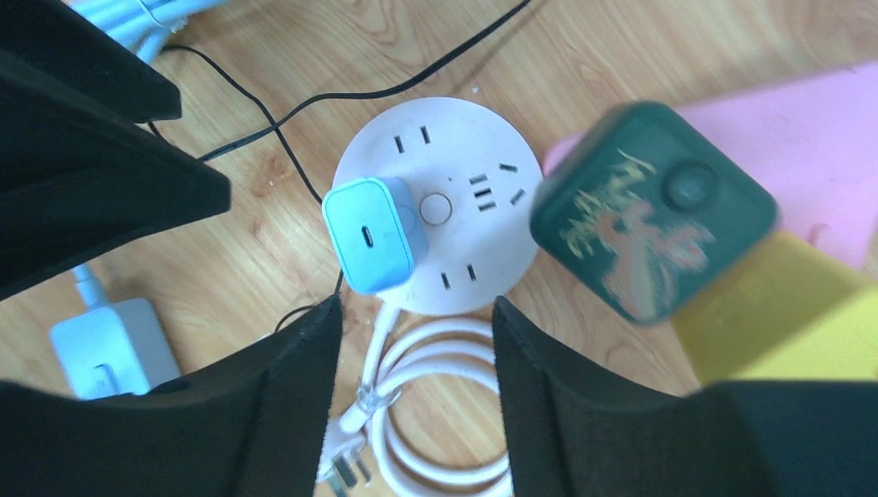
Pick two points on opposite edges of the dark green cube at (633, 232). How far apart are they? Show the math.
True span ~ 5.5 cm
Edges: (587, 286), (712, 143)
Span in the image = sqrt((712 - 587)**2 + (286 - 143)**2) = 190 px
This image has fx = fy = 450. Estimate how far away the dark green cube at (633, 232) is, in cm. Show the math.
Depth = focal length * true span / span in the image = 450 * 5.5 / 190 = 13.0 cm
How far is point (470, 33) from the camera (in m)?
0.22
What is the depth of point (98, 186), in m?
0.10
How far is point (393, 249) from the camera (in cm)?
16.6
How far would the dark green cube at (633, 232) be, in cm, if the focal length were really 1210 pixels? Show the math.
Depth = focal length * true span / span in the image = 1210 * 5.5 / 190 = 35.0 cm
